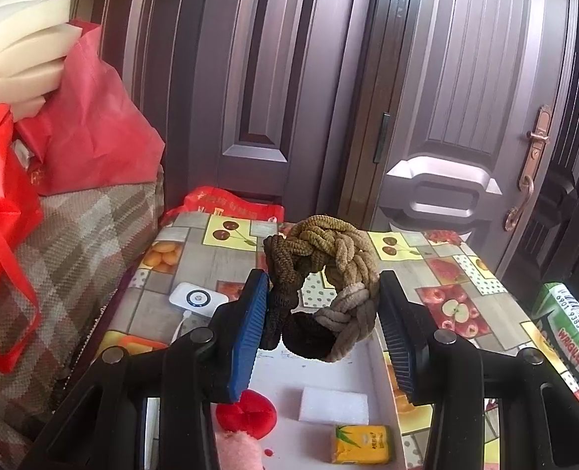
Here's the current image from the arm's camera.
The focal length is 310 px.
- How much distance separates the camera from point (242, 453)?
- 255mm
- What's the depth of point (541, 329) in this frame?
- 635mm
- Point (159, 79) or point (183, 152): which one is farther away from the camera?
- point (183, 152)
